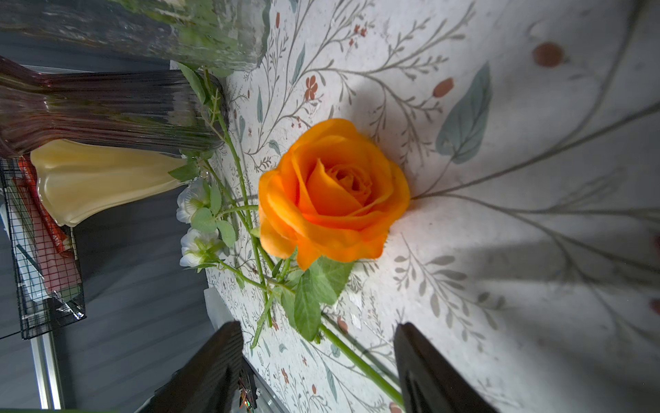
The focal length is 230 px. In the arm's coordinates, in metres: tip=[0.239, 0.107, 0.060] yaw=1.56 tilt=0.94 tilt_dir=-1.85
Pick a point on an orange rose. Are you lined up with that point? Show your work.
Orange rose: at (335, 194)
Where the gripper would land, going straight down: (402, 285)
Offset right in the picture ≈ -0.010 m
Offset up in the picture ≈ 0.051 m
Picture right, in the arm's axes = (cos(yaw), sin(yaw)) = (cos(1.56), sin(1.56)) = (0.011, 1.000)
Picture up, in the arm's axes = (-sin(yaw), cos(yaw)) = (-1.000, 0.011)
Move = offset right · picture right + offset up · picture up = -0.010 · (0.011, 1.000) + 0.051 · (-1.000, 0.011) = (-0.051, -0.009) m
Target = tip + move = (0.239, 0.107) + (-0.051, -0.009) = (0.188, 0.098) m
Length of the move = √((-0.051)² + (-0.009)²) = 0.052 m
Lined up (within 0.02 m)? 0.052 ≥ 0.02, so no
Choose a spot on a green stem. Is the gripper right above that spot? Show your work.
Green stem: at (335, 340)
Where the gripper would land, going straight down: (402, 285)
Offset right in the picture ≈ -0.049 m
Offset up in the picture ≈ -0.069 m
Picture right, in the arm's axes = (cos(yaw), sin(yaw)) = (cos(1.56), sin(1.56)) = (0.011, 1.000)
Picture up, in the arm's axes = (-sin(yaw), cos(yaw)) = (-1.000, 0.011)
Move = offset right · picture right + offset up · picture up = -0.049 · (0.011, 1.000) + (-0.069) · (-1.000, 0.011) = (0.068, -0.050) m
Target = tip + move = (0.239, 0.107) + (0.068, -0.050) = (0.307, 0.057) m
Length of the move = √(0.068² + (-0.050)²) = 0.084 m
Lined up (within 0.02 m)? 0.084 ≥ 0.02, so no
